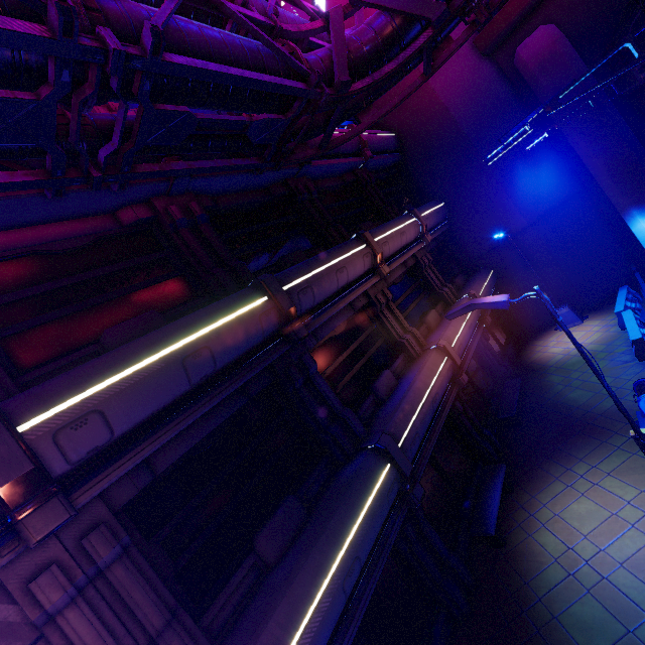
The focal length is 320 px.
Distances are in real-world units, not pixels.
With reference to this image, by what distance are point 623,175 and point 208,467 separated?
17111mm

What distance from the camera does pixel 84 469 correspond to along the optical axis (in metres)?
4.48

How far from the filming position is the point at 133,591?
4.54 m

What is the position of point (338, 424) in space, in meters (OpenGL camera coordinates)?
(0.39, -2.52, -7.95)

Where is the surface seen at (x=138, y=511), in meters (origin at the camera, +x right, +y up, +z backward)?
(-3.02, -3.11, -5.30)

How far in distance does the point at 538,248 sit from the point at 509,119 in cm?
668

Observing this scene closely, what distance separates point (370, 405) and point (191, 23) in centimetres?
924

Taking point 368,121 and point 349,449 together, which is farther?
point 368,121

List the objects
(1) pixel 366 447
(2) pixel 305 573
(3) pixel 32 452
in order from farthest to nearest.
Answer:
(1) pixel 366 447 > (2) pixel 305 573 > (3) pixel 32 452

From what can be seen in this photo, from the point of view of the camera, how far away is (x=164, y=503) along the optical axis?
5559 mm

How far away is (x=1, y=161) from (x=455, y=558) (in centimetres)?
1246

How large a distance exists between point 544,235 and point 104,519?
2009cm

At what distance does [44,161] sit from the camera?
5742 millimetres

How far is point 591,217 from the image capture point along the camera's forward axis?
1641 centimetres

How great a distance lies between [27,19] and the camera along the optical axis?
3.88 metres

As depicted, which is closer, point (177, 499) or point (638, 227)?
point (177, 499)

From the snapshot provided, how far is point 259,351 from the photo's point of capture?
7.05m

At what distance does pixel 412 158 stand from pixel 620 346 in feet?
43.7

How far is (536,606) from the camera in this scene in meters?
7.03

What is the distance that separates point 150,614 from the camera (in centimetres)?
454

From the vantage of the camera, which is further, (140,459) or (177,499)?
(177,499)

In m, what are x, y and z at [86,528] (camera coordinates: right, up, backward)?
(-3.29, -2.87, -4.49)

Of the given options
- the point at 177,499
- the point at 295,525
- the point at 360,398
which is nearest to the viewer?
the point at 177,499
